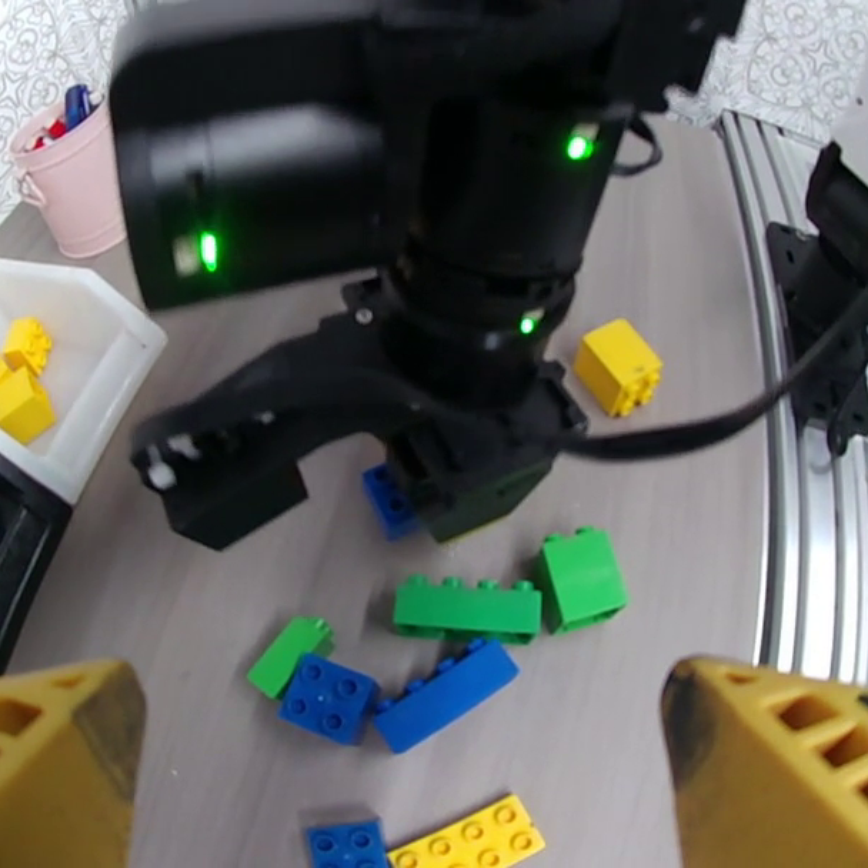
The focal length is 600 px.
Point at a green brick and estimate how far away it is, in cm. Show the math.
Position in the image: (451, 610)
Edges: (394, 605), (540, 613)
Size in the image = sqrt((540 - 394)**2 + (613 - 605)**2) = 146 px
Physical size ~ 6.3 cm
Depth = focal length * physical size / size in the image = 600 * 6.3 / 146 = 25.9 cm
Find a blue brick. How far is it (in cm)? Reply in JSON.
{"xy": [460, 685], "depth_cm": 23.0}
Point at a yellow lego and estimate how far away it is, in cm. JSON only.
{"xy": [618, 366], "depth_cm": 30.7}
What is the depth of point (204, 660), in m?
0.271
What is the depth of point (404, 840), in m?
0.219
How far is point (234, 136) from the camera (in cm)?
9.7
